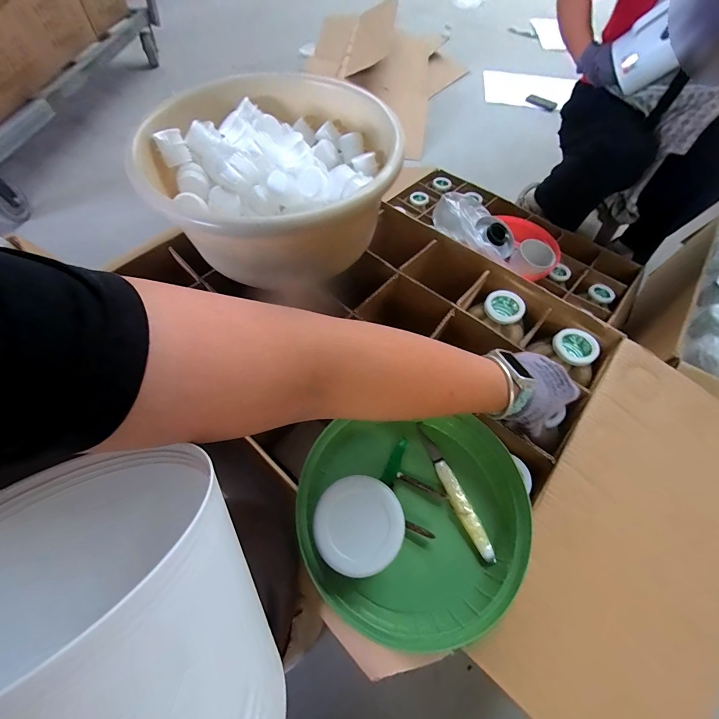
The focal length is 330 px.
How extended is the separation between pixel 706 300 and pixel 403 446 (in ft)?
2.912

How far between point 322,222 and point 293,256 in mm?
69

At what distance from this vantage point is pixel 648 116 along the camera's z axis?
82.2 centimetres

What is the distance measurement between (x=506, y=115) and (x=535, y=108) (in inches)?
6.47

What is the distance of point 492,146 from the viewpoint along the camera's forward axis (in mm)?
1648

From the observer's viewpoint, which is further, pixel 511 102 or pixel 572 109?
pixel 511 102

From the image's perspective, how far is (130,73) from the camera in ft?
6.356

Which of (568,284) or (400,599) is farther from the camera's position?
(568,284)

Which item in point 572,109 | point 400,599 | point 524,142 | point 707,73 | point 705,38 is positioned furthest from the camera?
point 524,142

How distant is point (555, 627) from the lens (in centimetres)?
34.6

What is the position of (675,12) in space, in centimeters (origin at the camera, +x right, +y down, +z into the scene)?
(68.5, -75.2, 71.0)

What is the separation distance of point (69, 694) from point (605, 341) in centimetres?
60.7

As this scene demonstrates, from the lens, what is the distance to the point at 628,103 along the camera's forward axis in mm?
840

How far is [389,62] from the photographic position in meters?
1.615

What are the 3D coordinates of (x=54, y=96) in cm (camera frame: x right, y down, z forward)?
(-136.0, -116.9, 146.0)

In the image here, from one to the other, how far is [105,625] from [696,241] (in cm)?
138.5

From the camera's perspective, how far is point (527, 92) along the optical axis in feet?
5.838

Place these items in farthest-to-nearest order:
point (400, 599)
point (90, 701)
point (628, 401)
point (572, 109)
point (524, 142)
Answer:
point (524, 142), point (572, 109), point (628, 401), point (400, 599), point (90, 701)

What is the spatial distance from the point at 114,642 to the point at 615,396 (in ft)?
1.736

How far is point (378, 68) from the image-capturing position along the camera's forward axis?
5.237ft

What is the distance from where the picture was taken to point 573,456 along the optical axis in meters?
0.392

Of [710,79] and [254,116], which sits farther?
[710,79]

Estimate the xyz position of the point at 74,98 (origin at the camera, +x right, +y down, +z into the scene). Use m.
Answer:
(-1.267, -1.162, 1.458)
